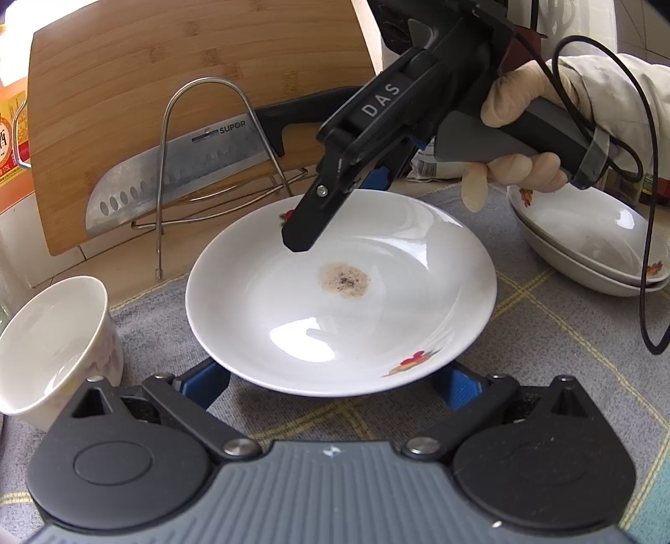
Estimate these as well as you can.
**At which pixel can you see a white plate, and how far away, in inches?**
column 341, row 301, 7 inches

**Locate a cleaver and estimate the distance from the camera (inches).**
column 176, row 172, 9 inches

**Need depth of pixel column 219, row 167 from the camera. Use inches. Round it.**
9

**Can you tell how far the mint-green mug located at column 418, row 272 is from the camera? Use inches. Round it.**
no mint-green mug in this image

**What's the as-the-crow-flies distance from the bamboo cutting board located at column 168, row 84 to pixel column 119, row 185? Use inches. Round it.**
4

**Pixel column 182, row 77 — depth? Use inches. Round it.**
8

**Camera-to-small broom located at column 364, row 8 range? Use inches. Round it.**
not in the image

